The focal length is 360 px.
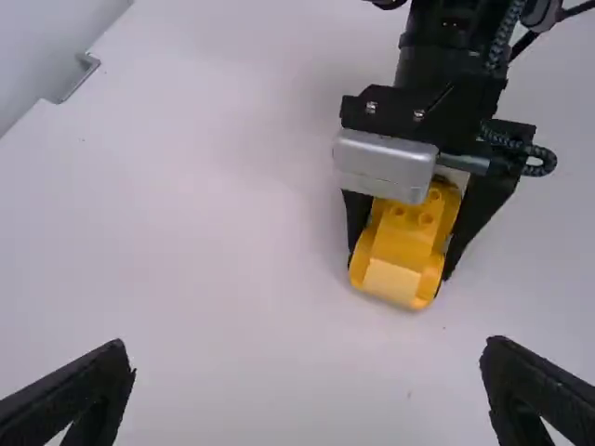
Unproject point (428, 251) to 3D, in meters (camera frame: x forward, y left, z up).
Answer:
(0.215, -0.073, -0.015)

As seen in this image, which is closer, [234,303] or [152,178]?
[234,303]

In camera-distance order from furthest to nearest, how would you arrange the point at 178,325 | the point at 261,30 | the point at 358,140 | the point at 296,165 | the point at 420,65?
the point at 261,30, the point at 296,165, the point at 178,325, the point at 420,65, the point at 358,140

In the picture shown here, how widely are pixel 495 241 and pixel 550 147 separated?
9.4 centimetres

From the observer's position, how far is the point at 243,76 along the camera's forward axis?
0.35 m

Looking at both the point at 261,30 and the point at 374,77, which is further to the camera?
the point at 261,30

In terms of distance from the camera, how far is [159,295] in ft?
0.89

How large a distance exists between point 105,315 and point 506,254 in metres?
0.29

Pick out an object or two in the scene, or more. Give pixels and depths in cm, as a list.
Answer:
- yellow car (401, 250): 22.0 cm

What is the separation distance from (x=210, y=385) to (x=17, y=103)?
36.4cm

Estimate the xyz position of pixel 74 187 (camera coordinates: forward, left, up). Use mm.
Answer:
(324, 207, 36)

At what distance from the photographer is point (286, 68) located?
0.34 meters

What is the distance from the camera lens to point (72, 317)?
0.27 metres

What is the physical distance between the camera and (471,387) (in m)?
0.22

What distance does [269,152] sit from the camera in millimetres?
310

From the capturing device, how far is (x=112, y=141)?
0.34 m

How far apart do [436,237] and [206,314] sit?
6.57 inches

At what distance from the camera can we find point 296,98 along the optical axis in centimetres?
32.9
